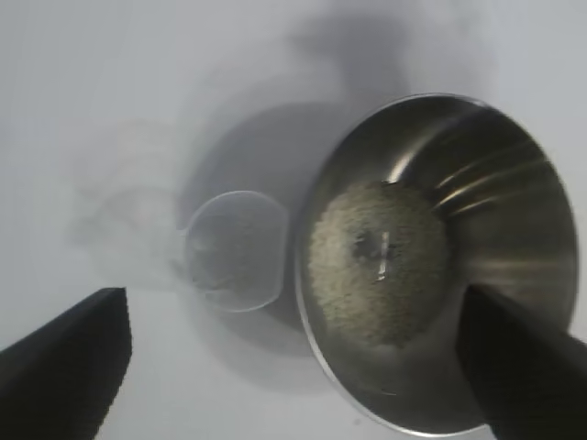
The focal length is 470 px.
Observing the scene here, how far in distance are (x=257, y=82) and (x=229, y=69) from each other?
0.024 meters

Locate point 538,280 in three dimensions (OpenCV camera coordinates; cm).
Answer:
(16.1, 4.9, 32.2)

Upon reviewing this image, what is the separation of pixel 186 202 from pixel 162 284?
6.2 centimetres

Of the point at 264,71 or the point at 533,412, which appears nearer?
the point at 533,412

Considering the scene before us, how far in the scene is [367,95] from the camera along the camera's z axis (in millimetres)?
385

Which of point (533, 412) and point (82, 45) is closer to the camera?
point (533, 412)

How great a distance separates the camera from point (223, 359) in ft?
1.119

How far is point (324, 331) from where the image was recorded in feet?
1.146

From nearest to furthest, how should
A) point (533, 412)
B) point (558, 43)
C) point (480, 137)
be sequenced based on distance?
point (533, 412), point (480, 137), point (558, 43)

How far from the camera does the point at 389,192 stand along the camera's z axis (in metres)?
0.373

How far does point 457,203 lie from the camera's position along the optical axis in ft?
1.195

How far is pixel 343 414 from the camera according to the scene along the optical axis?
361mm

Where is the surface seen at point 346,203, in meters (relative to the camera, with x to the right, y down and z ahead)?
(0.036, -0.004, 0.367)

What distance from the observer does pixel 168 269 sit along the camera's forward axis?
344mm

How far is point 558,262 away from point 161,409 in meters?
0.286

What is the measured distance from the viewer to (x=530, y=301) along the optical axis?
1.052ft

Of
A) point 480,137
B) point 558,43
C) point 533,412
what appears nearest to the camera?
point 533,412

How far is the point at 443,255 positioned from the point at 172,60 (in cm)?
25.9

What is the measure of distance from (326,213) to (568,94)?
0.265m

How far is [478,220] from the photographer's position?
0.355 meters

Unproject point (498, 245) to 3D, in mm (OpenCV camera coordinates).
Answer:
(144, 27, 346)

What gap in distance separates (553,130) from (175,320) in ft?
1.194
